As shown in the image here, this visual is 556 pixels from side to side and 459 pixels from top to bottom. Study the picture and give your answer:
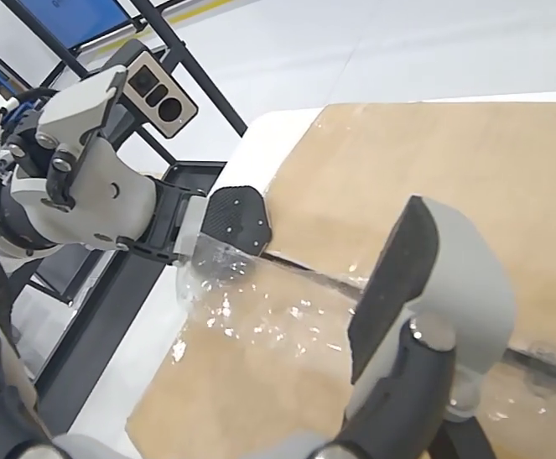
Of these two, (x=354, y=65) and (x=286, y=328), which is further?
(x=354, y=65)

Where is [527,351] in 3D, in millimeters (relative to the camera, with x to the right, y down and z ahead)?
(84, 42, 153)

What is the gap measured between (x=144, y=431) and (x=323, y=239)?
134 mm

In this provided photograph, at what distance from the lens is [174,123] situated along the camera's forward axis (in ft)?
0.91

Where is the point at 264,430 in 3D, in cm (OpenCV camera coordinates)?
(-0.7, 8.8, 18.2)

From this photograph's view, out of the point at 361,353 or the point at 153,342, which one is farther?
the point at 153,342

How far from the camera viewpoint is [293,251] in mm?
223

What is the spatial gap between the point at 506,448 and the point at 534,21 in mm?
1494

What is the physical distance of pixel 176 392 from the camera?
0.21 metres

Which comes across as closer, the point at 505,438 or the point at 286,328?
the point at 505,438

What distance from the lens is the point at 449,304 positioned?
85 millimetres

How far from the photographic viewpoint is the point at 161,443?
0.656 ft

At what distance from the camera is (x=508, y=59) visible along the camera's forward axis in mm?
1235

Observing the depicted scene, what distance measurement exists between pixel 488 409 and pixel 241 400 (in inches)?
3.93

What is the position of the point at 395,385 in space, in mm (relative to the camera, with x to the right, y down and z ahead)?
(20, 28, 77)

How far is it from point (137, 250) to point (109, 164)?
0.05m

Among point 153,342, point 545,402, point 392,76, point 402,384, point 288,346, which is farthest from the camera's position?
point 392,76

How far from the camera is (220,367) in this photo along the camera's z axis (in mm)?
207

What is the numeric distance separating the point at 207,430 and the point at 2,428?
0.15m

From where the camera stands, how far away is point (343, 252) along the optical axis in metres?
0.21

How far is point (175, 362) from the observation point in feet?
0.72

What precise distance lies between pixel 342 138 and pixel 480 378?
183 millimetres

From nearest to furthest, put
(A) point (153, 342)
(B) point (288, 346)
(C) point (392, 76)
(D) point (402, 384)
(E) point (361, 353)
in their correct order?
(D) point (402, 384) → (E) point (361, 353) → (B) point (288, 346) → (A) point (153, 342) → (C) point (392, 76)
